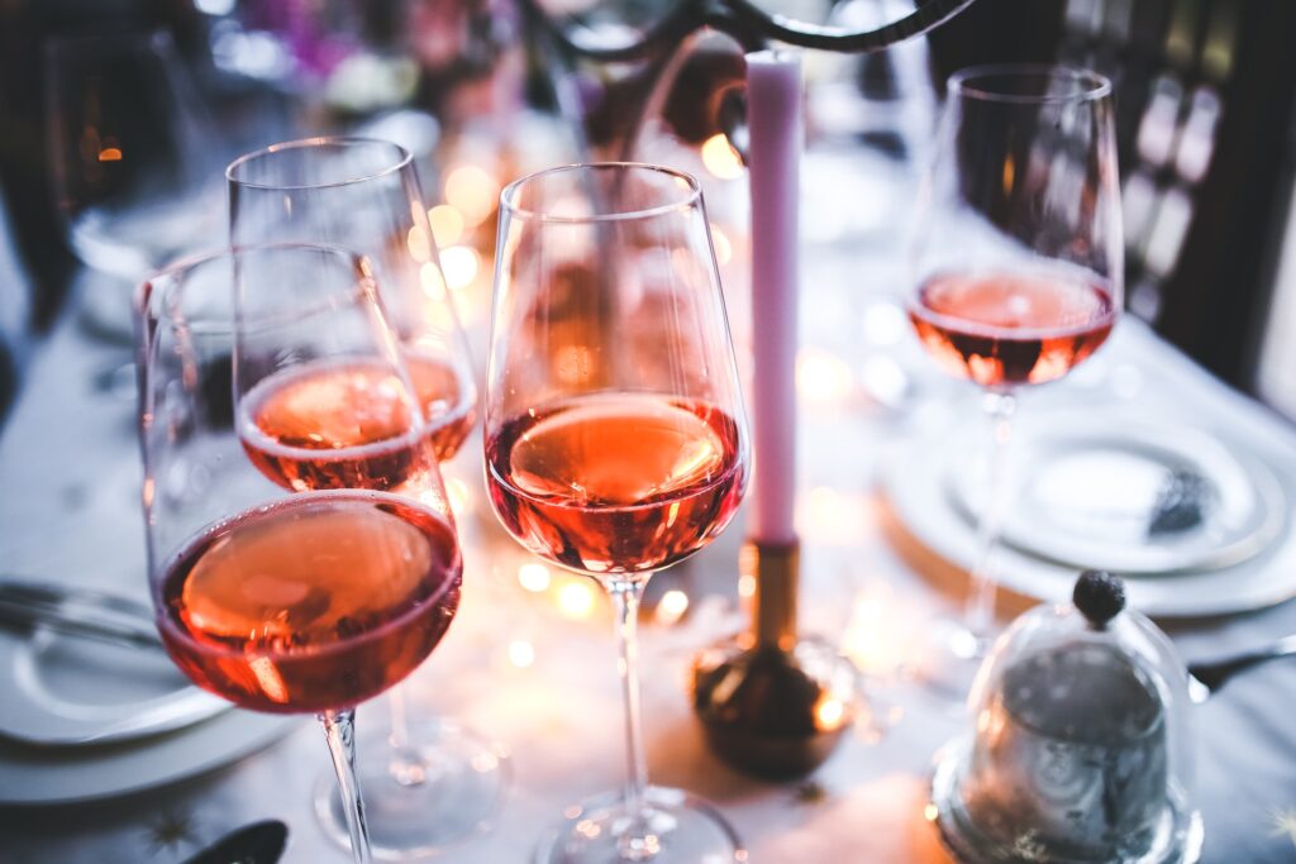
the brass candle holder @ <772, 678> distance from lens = 22.5 inches
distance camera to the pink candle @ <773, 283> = 21.3 inches
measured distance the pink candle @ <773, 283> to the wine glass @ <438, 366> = 5.5 inches
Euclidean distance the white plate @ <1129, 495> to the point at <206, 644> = 14.7 inches
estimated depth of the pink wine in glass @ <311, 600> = 19.1 inches
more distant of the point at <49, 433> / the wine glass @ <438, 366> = the point at <49, 433>
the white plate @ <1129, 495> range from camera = 26.0 inches
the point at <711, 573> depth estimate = 25.7 inches
